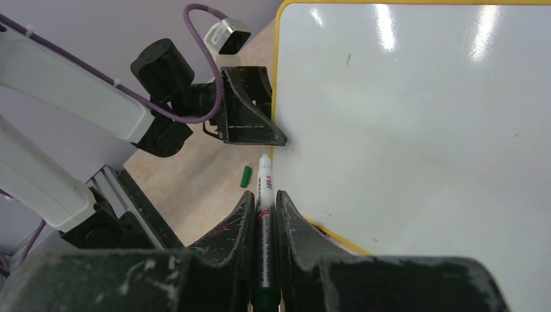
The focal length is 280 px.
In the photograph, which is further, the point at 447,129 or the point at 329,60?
the point at 329,60

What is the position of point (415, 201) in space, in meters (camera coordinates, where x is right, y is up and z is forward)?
(0.145, -0.046, 0.290)

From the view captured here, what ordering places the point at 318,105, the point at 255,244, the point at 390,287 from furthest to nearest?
the point at 318,105
the point at 255,244
the point at 390,287

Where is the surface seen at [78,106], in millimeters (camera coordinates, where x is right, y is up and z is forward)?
(-239, 62, 337)

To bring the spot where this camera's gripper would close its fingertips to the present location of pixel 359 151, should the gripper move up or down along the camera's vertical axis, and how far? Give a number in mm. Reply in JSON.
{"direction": "up", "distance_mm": 28}

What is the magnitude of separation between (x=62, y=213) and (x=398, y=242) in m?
0.436

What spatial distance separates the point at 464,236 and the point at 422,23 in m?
0.199

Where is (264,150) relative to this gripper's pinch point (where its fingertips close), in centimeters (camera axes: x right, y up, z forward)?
(-1.8, 3.5, 39.4)

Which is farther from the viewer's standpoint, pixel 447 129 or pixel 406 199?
pixel 406 199

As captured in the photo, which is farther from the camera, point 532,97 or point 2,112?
point 2,112

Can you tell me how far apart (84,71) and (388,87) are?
342 millimetres

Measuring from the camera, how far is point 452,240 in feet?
0.895

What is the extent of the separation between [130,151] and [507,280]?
79.0 cm

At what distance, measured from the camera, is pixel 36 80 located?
0.304 meters

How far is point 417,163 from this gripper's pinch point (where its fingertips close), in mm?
194

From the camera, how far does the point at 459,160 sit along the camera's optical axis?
0.251 metres

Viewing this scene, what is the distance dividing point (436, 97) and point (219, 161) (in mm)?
419

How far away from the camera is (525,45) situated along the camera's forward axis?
0.198m

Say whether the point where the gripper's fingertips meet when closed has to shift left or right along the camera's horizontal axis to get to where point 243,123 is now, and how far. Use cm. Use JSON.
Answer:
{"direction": "left", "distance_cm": 3.8}

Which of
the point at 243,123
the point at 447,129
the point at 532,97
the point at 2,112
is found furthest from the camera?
the point at 2,112

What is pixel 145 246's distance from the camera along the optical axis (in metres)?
0.504

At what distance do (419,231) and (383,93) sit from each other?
0.149 metres

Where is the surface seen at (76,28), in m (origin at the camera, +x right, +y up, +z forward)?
(-0.411, 0.266, 0.571)

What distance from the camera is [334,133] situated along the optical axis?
0.330m

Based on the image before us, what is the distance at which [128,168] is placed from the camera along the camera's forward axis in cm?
68.1

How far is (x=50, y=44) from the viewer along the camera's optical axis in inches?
11.98

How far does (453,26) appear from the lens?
22.2cm
